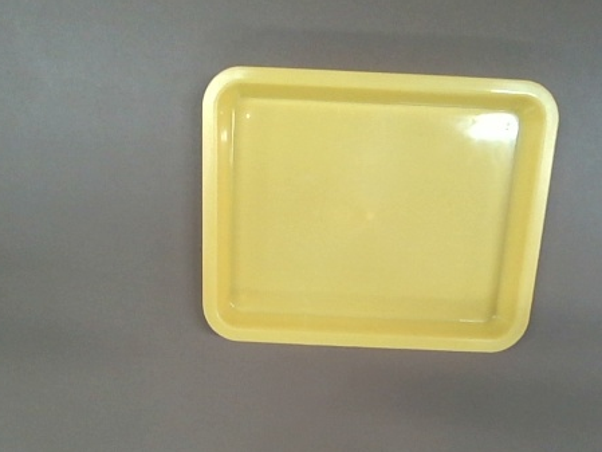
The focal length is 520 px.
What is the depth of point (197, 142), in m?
0.516
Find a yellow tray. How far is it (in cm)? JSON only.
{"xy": [374, 203], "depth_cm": 52.7}
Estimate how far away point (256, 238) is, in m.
0.537
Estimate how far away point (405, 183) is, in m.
0.522
